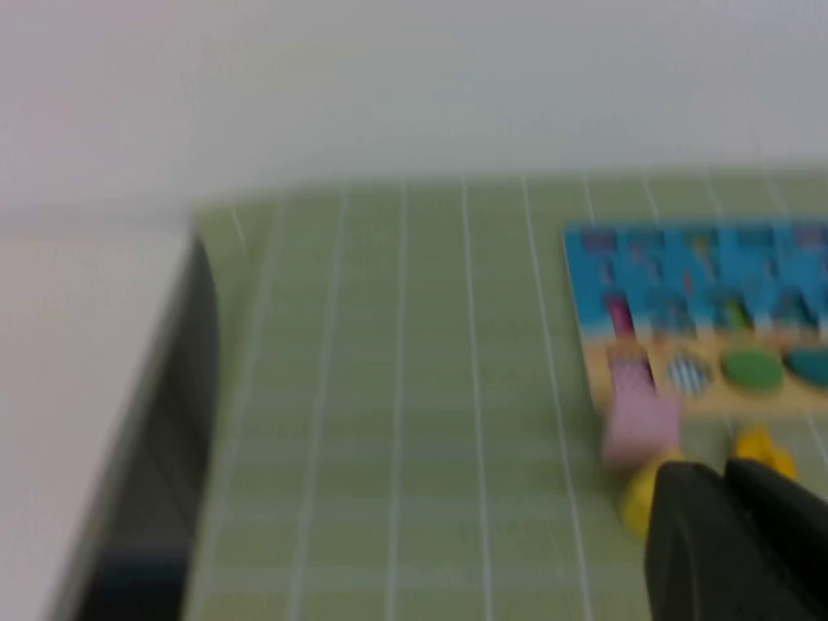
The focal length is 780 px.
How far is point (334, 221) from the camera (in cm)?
61.8
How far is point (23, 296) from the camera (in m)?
0.613
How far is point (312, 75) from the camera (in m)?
0.597
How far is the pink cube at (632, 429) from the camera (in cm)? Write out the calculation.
Real size ≈ 3.8 cm
Edge pixels: (604, 428), (679, 433)
Size in the image = √((679 - 604)² + (433 - 428)²) = 75 px
Depth = focal length · real size / size in the image = 780 · 3.8 / 75 = 39.5 cm
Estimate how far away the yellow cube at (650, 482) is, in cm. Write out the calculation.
Real size ≈ 4.2 cm
Edge pixels: (629, 526), (665, 453)
Size in the image = √((665 - 629)² + (526 - 453)²) = 81 px
Depth = focal length · real size / size in the image = 780 · 4.2 / 81 = 40.4 cm
